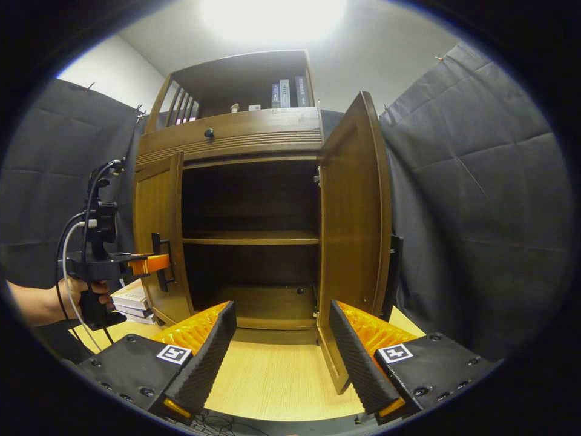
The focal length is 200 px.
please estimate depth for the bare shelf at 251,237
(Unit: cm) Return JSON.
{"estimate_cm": 47.4}
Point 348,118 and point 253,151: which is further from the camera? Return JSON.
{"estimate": "point 253,151"}
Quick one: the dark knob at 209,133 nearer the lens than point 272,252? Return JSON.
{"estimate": true}
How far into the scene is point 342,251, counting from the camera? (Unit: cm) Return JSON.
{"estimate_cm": 31.7}
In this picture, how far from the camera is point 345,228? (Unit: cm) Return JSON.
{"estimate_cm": 30.5}
